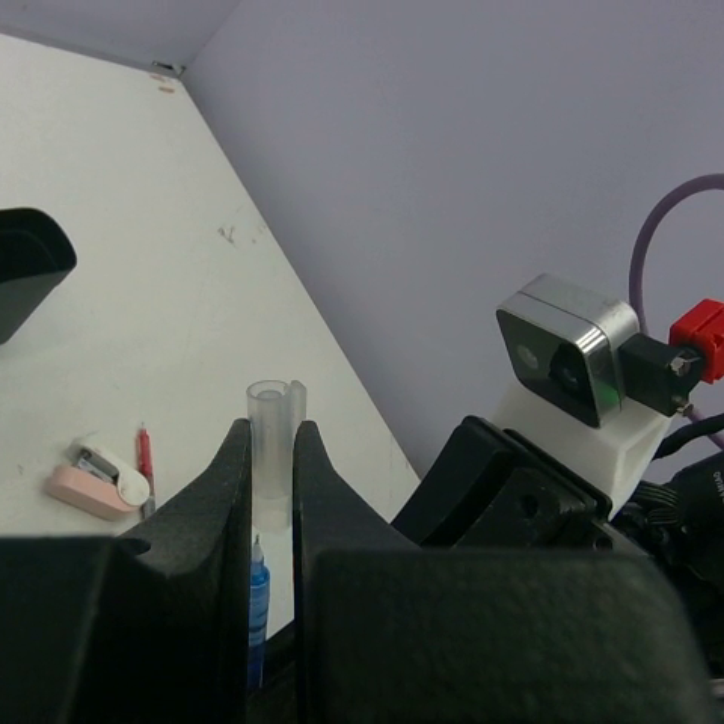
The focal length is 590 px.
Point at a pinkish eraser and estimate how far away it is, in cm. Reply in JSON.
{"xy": [73, 486], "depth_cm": 39.5}
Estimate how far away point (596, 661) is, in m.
0.03
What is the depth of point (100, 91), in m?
0.67
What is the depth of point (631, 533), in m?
0.24
